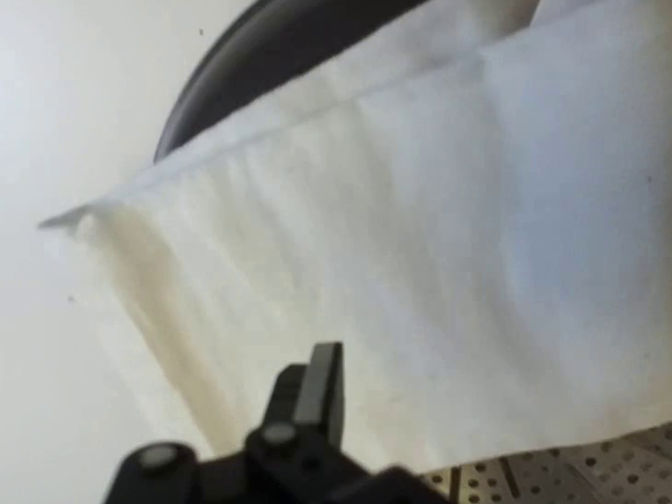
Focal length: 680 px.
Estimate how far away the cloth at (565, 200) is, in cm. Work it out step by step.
Actual span: about 13.2 cm
Edges: (496, 43), (664, 421)
Span in pixels = sqrt((664 - 496)^2 + (421 - 43)^2) = 414 px
Distance from the camera = focal length * actual span / span in pixels = 680 * 13.2 / 414 = 21.7 cm
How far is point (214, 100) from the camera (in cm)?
27.3
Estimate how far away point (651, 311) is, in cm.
20.9
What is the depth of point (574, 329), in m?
0.221
